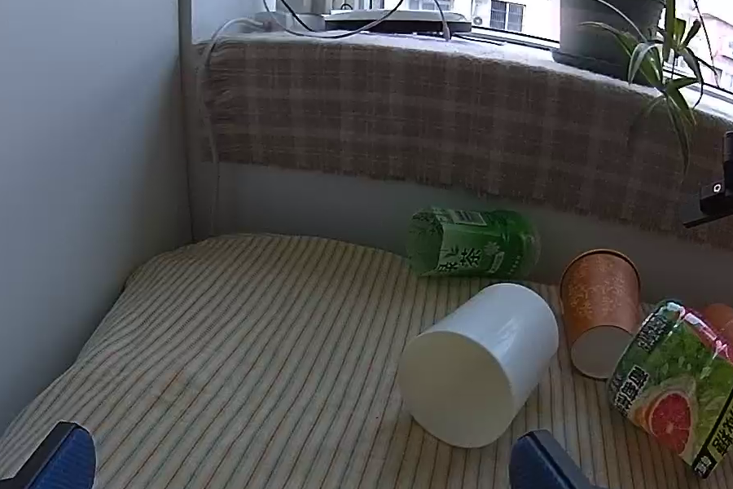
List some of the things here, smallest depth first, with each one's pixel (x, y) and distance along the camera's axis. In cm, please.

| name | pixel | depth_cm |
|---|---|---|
| white cylindrical container | [464, 379] | 25.1 |
| brown paper cup | [599, 289] | 31.4 |
| green plastic bottle | [443, 241] | 39.3 |

